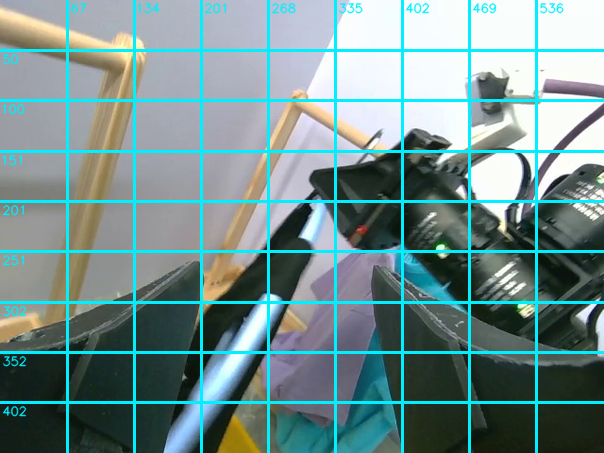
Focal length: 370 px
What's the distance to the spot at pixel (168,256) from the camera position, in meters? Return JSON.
{"answer_m": 0.939}
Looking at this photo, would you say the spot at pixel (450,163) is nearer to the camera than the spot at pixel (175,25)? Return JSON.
{"answer": true}
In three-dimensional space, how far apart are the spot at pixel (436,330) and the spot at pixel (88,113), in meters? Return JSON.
{"answer_m": 0.667}
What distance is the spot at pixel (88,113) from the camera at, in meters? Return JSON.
{"answer_m": 0.593}
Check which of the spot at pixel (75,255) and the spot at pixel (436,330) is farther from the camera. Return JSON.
{"answer": "spot at pixel (75,255)"}
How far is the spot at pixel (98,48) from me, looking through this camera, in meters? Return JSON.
{"answer_m": 0.372}
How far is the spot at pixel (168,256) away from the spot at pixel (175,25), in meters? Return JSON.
{"answer_m": 0.540}
